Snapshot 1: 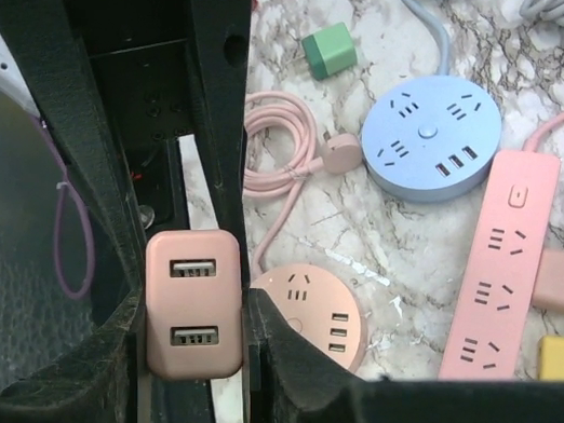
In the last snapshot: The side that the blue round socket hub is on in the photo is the right.
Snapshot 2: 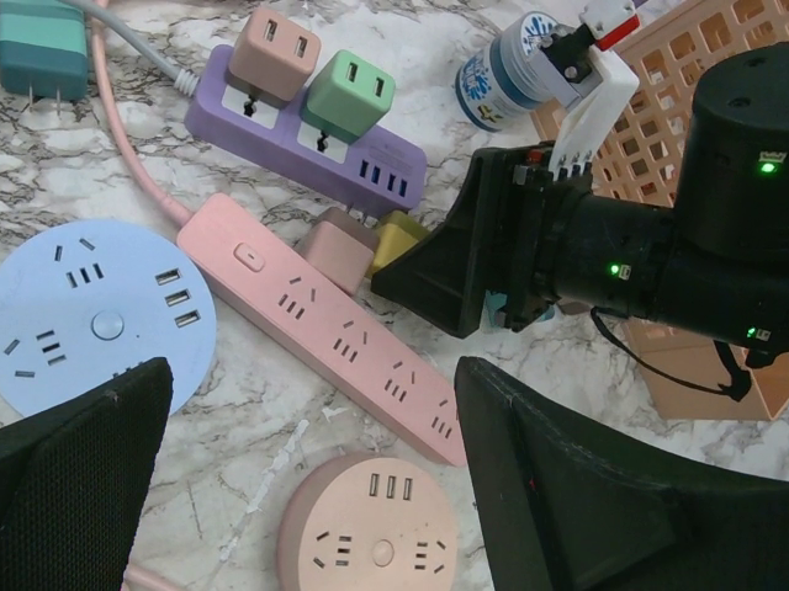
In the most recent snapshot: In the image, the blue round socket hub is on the left.
